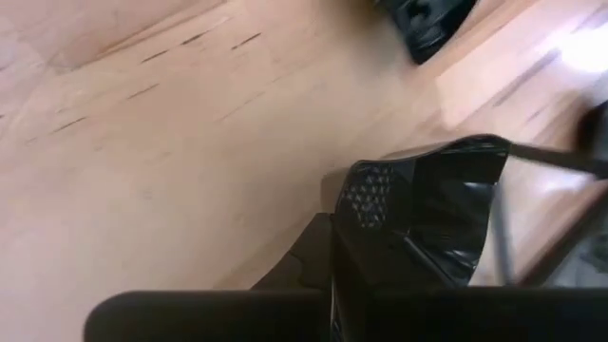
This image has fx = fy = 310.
**Question:** Report the depth value at pixel (x=366, y=94).
**Answer:** Around 16.9cm.

**Question:** Report the depth value at pixel (x=392, y=278).
**Answer:** Around 6.2cm.

**Question:** Report the depth value at pixel (x=404, y=42).
**Answer:** Around 14.7cm.

**Question:** Report the depth value at pixel (x=520, y=142).
**Answer:** Around 26.4cm.

